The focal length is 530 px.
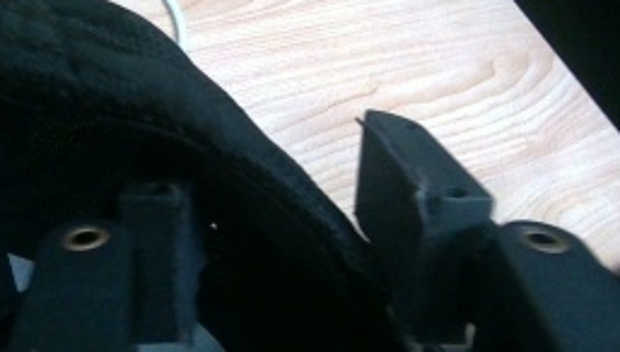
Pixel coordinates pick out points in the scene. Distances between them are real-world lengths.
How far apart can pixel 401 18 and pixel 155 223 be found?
37.2 centimetres

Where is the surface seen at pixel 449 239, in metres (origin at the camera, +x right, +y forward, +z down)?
(0.020, 0.081, 0.009)

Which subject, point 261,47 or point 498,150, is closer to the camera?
point 261,47

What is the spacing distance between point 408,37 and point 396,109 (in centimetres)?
7.5

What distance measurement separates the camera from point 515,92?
0.436m

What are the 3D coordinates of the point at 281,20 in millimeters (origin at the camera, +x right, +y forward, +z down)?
(-20, 348, -105)

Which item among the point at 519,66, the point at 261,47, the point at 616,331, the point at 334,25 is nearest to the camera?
the point at 616,331

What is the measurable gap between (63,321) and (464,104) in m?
0.376

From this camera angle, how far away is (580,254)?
0.075m

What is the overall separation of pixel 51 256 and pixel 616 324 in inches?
2.63

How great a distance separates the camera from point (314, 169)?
306mm

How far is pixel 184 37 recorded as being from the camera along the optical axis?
0.989ft

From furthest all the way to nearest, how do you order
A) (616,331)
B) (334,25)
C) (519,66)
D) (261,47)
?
1. (519,66)
2. (334,25)
3. (261,47)
4. (616,331)

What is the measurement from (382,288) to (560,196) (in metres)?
0.348

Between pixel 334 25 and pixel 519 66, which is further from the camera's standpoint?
pixel 519 66

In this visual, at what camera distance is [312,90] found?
1.093ft

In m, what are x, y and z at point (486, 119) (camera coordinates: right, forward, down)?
(0.127, 0.403, -0.042)

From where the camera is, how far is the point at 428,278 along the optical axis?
3.27 inches

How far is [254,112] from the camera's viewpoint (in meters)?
0.303

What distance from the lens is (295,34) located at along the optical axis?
0.349 m

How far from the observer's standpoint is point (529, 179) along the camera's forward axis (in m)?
0.395

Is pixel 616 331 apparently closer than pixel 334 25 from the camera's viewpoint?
Yes

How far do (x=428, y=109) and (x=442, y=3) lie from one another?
0.408ft
